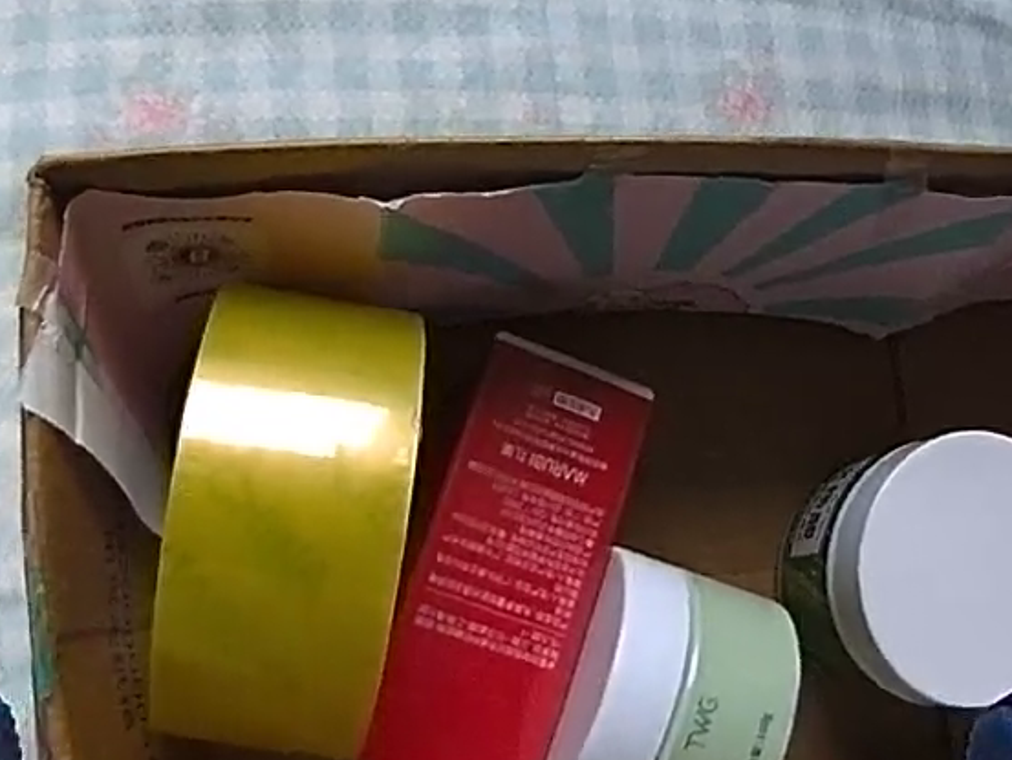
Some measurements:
[request] Suppose a straight sweep across the picture passes the yellow tape roll and then the white-lidded jar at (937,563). Does it end on the right or left side?
[reply] right
[request] Someone named the side of the yellow tape roll that the white-lidded jar is on and got it right. Which side did they name, right or left?
[reply] right
